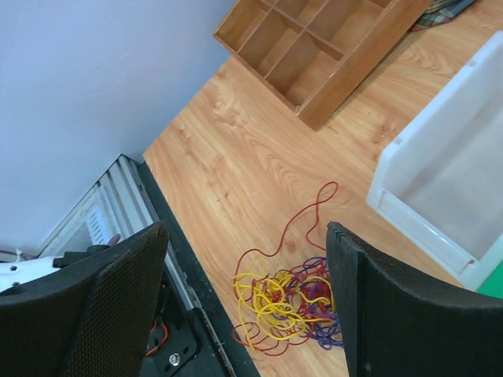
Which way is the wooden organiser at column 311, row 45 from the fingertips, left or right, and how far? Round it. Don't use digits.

right: three inches

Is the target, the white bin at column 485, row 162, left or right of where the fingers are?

right

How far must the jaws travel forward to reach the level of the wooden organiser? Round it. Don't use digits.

fourteen inches

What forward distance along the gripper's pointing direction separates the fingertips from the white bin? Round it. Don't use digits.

six inches

